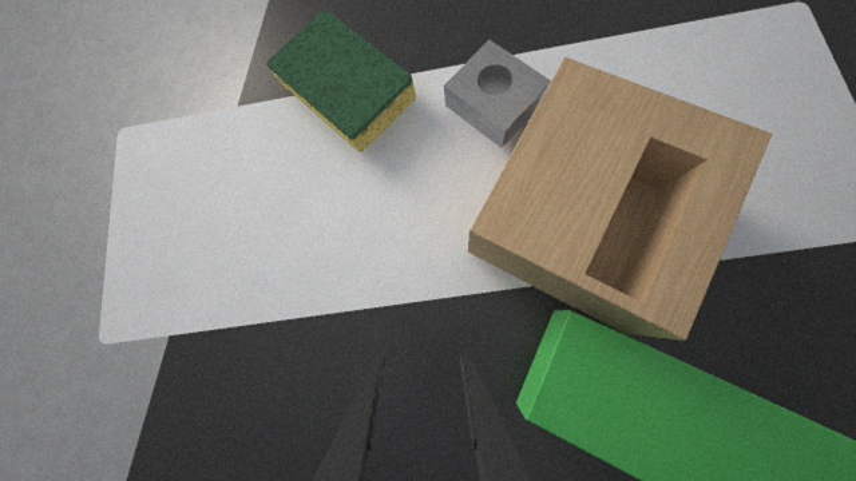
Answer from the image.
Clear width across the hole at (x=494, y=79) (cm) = 3
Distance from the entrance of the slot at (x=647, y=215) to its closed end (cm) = 5
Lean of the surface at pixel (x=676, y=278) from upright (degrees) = 90
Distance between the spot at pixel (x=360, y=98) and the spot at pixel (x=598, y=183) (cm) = 19
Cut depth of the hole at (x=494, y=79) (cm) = 1
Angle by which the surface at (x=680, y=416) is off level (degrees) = 0
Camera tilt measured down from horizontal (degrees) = 76
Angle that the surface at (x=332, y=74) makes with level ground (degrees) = 0
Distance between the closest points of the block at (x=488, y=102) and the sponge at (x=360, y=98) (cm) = 3
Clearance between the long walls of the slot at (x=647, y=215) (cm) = 3
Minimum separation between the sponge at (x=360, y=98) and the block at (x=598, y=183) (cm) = 10
